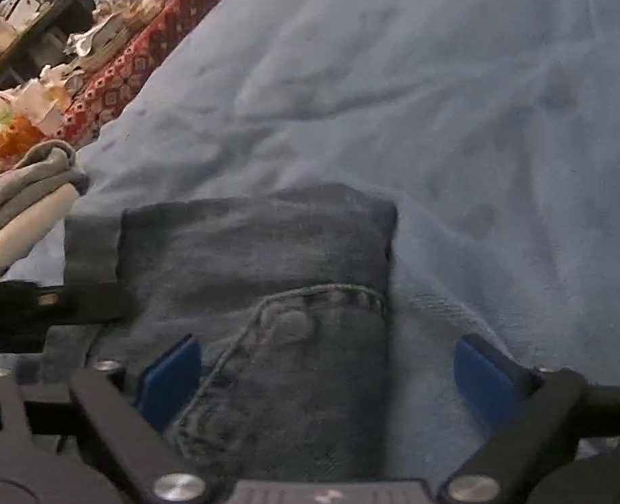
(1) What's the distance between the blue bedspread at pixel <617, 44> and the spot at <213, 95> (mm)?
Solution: around 383mm
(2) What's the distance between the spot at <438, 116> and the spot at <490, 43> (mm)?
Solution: around 61mm
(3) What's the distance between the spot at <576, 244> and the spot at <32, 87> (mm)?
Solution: around 1377mm
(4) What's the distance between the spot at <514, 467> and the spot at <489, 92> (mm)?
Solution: around 205mm
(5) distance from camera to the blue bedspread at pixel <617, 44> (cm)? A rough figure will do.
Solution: around 18cm
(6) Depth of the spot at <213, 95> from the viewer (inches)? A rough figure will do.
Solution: around 19in
